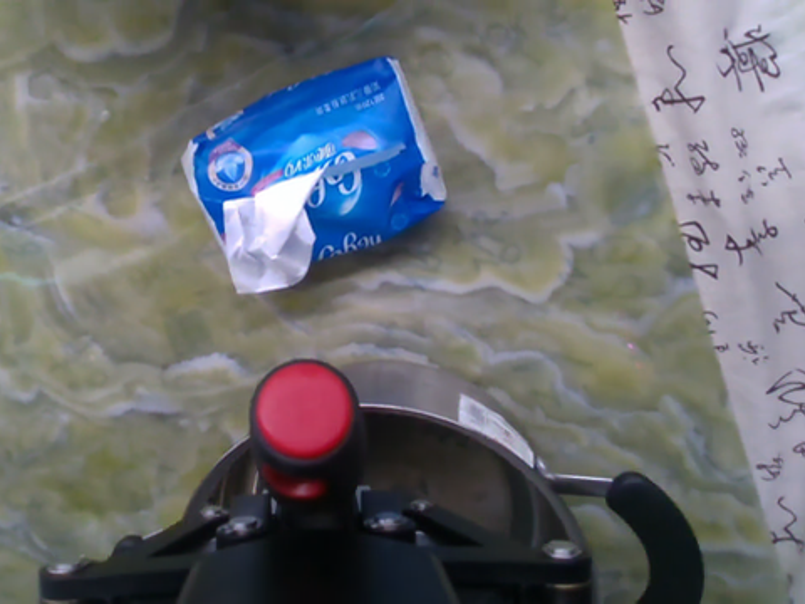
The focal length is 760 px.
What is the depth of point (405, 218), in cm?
46.4
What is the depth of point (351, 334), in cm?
52.4
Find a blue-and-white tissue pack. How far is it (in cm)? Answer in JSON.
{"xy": [314, 177], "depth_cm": 45.1}
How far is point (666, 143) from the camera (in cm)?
45.9
